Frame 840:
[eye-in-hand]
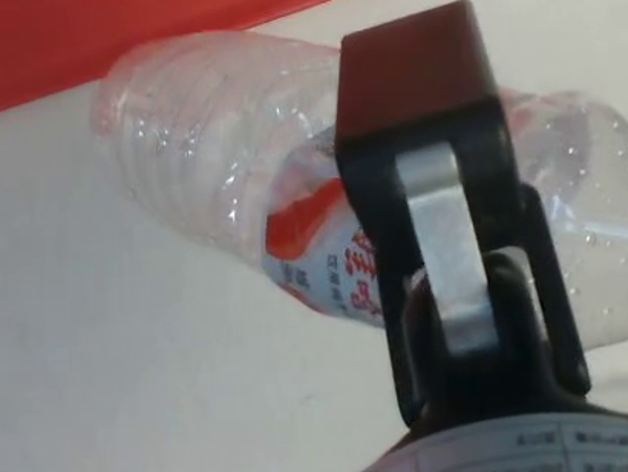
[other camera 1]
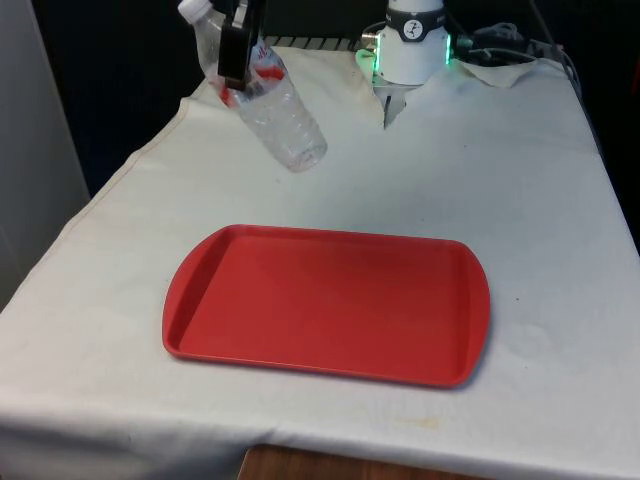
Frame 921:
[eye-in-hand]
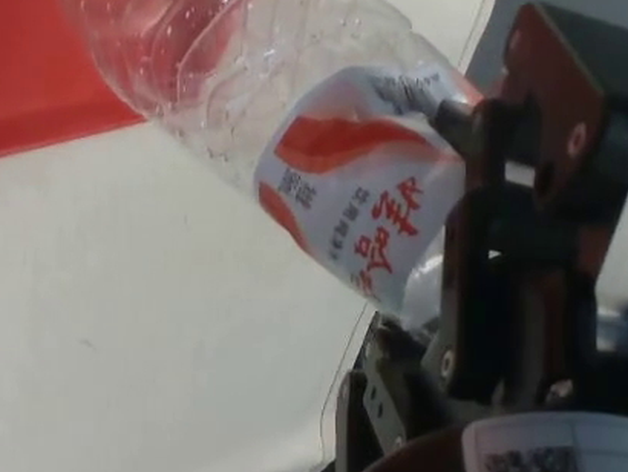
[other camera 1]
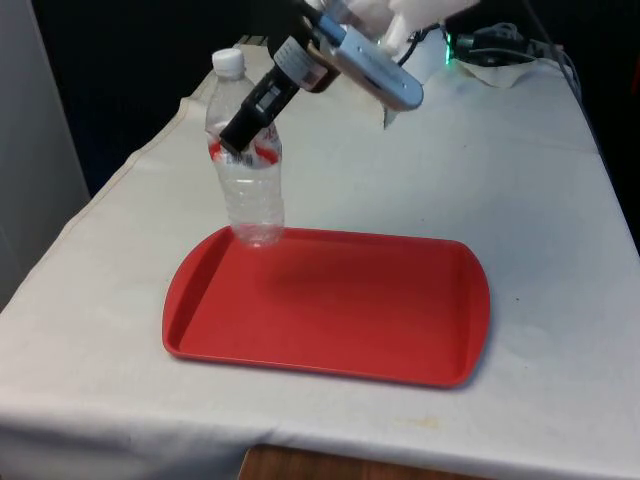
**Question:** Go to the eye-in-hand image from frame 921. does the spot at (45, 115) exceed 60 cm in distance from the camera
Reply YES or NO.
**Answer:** NO

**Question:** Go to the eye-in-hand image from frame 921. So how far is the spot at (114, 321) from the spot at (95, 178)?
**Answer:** Just about 10.6 cm.

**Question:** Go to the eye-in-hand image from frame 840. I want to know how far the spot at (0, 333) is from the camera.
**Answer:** Approximately 56.7 cm.

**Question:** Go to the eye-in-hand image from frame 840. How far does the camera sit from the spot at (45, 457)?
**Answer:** It's roughly 63.7 cm from the lens.

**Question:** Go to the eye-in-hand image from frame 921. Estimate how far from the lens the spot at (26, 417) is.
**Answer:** Depth: 52.7 cm.

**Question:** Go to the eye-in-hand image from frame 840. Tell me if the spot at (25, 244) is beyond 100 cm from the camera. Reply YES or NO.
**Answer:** NO

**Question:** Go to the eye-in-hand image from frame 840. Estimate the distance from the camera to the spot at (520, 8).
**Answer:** 53.6 cm, roughly.

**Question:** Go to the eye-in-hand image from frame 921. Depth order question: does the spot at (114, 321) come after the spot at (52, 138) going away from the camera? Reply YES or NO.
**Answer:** YES

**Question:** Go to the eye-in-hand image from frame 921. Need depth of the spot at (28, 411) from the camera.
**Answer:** Its depth is about 52.5 cm.

